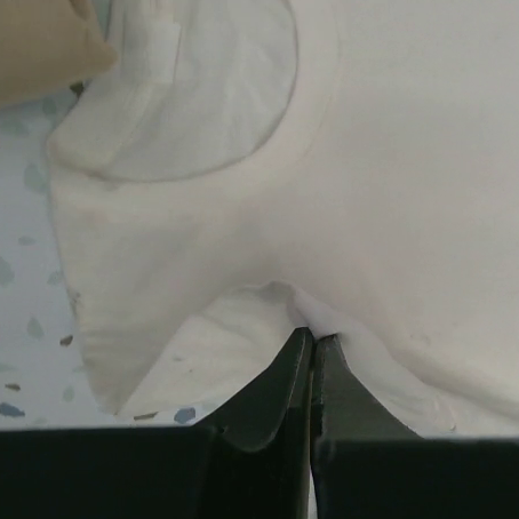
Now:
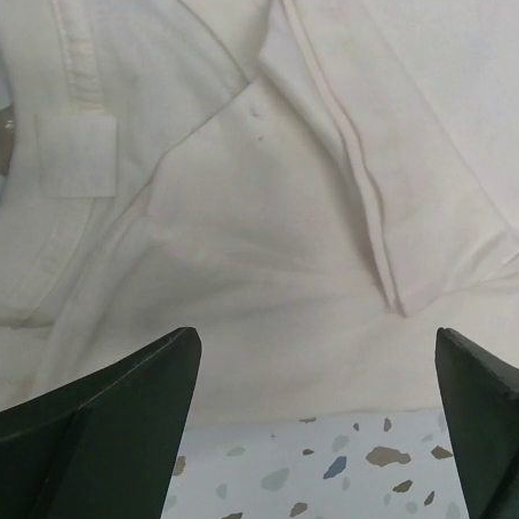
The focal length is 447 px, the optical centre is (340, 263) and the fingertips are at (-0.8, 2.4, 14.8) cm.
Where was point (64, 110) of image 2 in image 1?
[145, 13]
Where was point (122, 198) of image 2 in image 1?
[176, 88]
